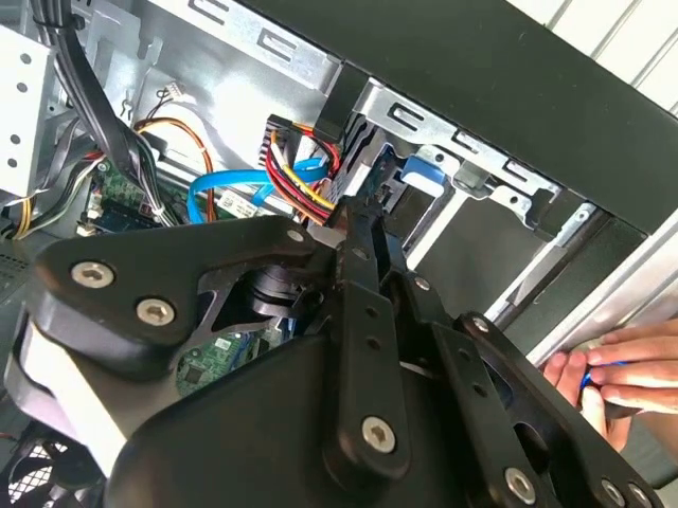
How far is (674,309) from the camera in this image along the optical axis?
0.396 m

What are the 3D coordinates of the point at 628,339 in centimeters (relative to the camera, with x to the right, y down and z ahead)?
(27.5, 8.2, 39.2)

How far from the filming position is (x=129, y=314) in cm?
6.6

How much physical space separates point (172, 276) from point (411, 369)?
5.3 centimetres

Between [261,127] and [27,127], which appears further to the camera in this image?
[261,127]

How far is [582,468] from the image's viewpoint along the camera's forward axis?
0.081 meters

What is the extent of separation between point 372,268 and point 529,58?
81 mm

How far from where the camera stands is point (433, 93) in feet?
0.434

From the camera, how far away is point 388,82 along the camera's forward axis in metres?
0.131

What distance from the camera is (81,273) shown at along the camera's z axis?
0.223 feet

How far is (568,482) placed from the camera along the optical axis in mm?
83

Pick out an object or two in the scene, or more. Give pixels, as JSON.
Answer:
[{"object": "blue flat disk wire", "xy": [227, 178]}, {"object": "red-yellow-black disk wire", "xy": [292, 180]}]

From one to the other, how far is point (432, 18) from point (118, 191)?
0.275 m

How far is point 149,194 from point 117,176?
0.297 feet

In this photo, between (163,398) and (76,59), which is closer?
(163,398)

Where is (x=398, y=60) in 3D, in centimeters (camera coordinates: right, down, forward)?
(1.9, -5.8, 12.8)

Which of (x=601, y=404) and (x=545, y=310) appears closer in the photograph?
(x=545, y=310)

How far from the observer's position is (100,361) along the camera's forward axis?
0.065m
